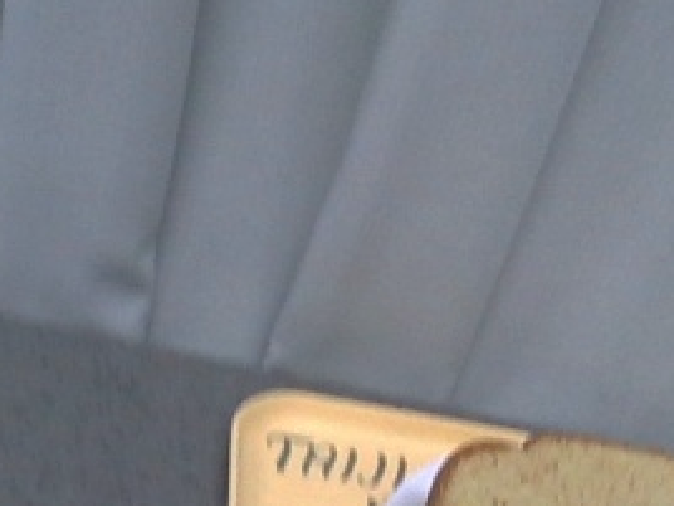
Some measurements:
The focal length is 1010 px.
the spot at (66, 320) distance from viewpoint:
485mm
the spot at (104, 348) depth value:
479mm
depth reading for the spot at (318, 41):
431mm
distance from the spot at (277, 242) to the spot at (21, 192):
118mm
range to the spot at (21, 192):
450mm
